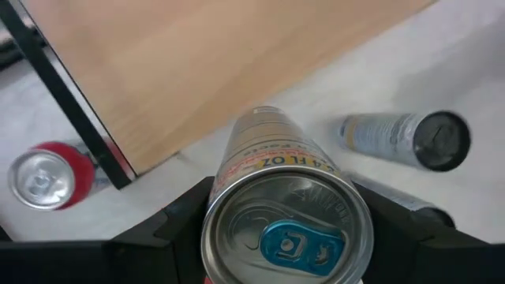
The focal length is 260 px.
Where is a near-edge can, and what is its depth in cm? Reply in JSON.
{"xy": [421, 141], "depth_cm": 22.0}
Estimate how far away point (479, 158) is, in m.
0.399
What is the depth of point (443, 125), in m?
0.221
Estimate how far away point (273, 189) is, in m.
0.074
